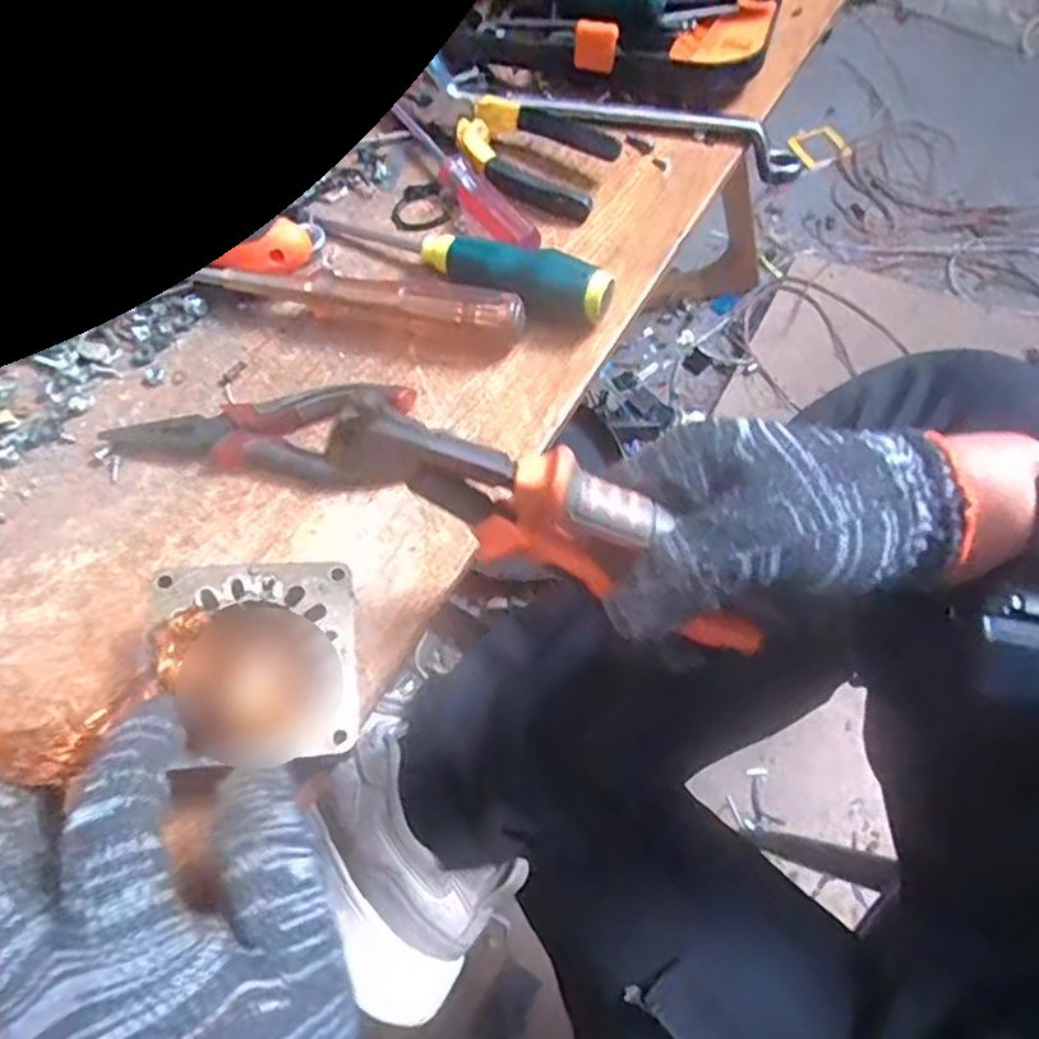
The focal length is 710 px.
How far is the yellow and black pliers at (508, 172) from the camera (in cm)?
42.9
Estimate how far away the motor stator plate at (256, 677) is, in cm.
28.5
